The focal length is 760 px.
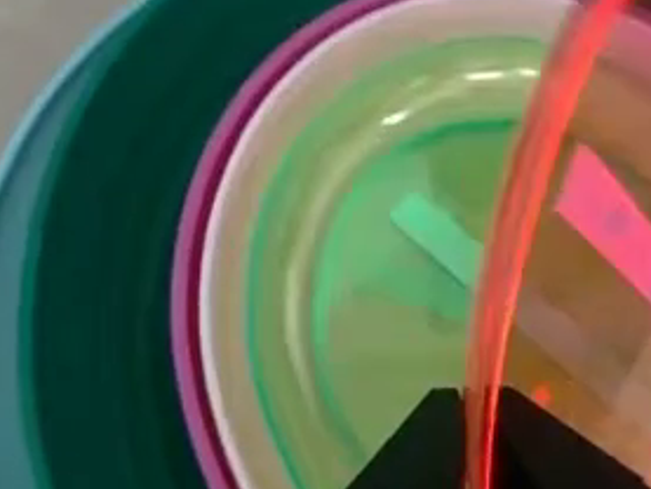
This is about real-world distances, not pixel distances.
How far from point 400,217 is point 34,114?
96 millimetres

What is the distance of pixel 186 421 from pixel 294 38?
0.094 m

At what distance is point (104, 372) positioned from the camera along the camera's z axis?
0.157 meters

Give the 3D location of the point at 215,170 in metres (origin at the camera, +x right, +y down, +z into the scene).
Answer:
(-0.024, -0.016, 0.176)

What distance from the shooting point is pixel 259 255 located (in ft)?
0.581

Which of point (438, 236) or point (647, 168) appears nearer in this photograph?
point (647, 168)

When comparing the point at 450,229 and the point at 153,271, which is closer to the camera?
the point at 153,271

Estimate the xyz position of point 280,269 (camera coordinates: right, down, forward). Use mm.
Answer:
(-10, 6, 180)

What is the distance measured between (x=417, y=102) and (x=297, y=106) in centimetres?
3.4

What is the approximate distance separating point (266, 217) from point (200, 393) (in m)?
0.044

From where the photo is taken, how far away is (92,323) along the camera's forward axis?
0.161 m

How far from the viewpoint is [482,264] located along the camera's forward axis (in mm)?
193

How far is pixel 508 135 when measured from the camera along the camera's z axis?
0.209 metres

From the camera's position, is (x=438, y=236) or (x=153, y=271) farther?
(x=438, y=236)

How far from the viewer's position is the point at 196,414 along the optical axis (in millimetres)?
159

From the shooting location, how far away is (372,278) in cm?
19.1

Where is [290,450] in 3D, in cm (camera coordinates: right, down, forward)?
(-0.7, 4.4, 16.3)

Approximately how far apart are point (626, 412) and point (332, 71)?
108mm

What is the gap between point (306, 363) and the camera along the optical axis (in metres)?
0.177

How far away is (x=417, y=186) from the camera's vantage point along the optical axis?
0.660 feet
